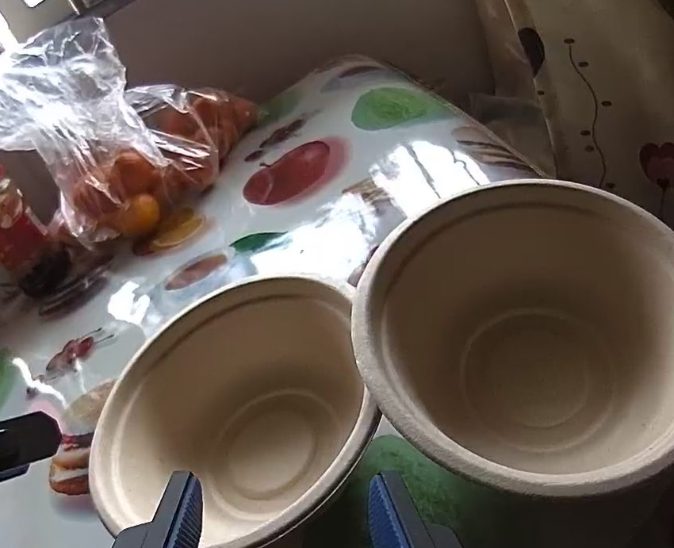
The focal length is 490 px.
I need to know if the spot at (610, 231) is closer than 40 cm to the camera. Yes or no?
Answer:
yes
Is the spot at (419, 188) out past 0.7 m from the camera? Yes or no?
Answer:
no
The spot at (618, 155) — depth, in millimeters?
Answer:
Somewhere near 376 mm.
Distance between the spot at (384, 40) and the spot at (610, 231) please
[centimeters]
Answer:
Close to 52.7 cm.
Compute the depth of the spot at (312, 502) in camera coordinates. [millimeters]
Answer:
Its depth is about 127 mm.
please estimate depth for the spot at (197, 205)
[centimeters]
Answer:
42.9 cm from the camera.
